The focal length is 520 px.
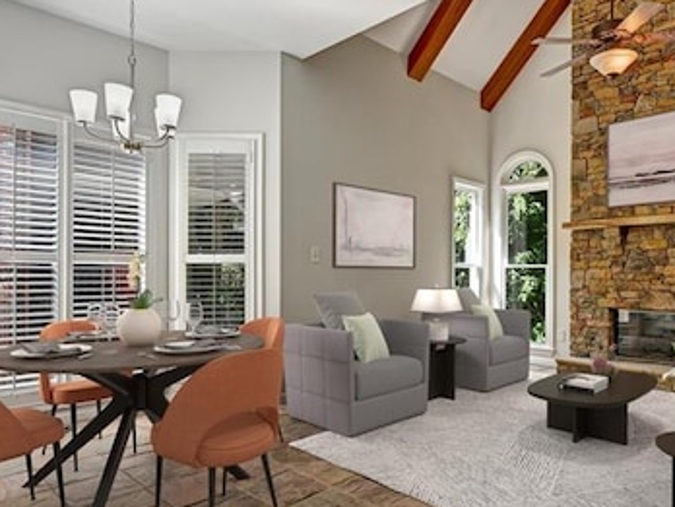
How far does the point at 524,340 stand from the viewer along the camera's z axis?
511cm

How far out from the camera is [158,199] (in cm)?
475

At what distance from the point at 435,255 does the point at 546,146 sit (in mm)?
1994

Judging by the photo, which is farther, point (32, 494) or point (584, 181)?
point (584, 181)

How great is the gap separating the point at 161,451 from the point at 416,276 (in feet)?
14.2

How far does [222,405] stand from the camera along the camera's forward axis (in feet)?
6.74

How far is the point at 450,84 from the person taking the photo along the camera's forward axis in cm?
663

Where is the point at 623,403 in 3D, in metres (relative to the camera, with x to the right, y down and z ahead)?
(1.77, 0.92, 3.06)

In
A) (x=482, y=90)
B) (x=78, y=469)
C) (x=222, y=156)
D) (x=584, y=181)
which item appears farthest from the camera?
(x=482, y=90)

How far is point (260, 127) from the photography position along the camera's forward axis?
4833mm

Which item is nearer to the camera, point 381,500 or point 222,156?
point 381,500

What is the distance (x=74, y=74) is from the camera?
434 centimetres

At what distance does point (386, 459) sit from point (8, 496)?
6.62 ft

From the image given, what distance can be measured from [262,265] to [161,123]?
1.91 meters

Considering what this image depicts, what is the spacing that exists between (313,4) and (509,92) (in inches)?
155

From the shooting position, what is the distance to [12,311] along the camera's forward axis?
3927mm

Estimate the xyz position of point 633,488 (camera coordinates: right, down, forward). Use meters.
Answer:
(1.54, 1.22, 2.56)

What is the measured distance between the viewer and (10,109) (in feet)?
13.0

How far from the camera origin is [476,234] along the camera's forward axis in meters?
6.97

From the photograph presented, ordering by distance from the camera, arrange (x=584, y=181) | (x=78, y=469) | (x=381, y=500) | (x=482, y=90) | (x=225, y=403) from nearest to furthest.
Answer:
1. (x=225, y=403)
2. (x=381, y=500)
3. (x=78, y=469)
4. (x=584, y=181)
5. (x=482, y=90)

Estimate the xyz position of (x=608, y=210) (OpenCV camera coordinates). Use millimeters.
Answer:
(2983, -460, 5570)

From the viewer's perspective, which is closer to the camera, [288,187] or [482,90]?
[288,187]

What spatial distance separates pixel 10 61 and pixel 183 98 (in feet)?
4.28
